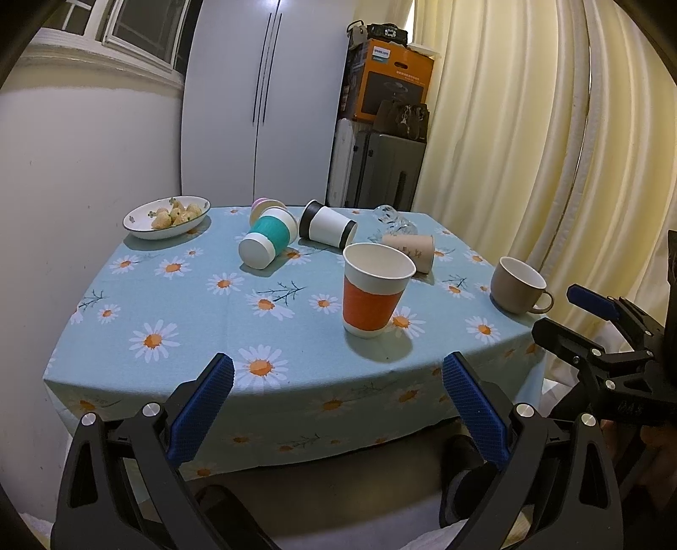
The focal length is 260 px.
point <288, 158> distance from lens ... 154 cm.
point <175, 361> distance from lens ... 22 cm.
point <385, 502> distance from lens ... 43 cm.
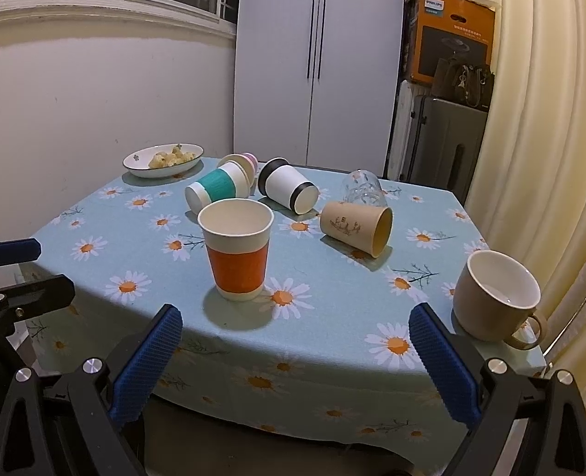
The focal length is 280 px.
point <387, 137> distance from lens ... 159 cm.
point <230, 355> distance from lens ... 26 cm.
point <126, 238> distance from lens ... 38 cm.
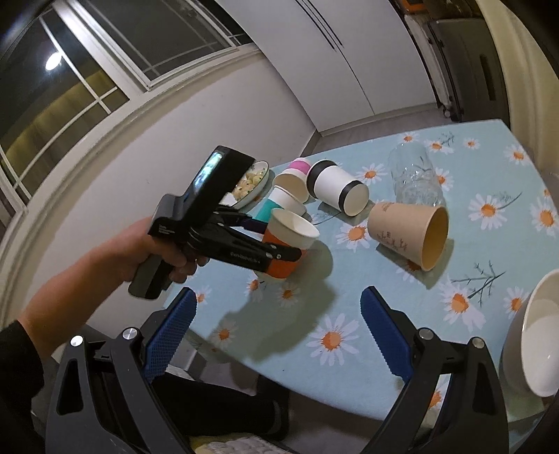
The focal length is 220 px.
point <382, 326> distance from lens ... 8 cm.
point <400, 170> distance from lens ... 23 cm.
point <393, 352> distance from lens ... 7 cm.
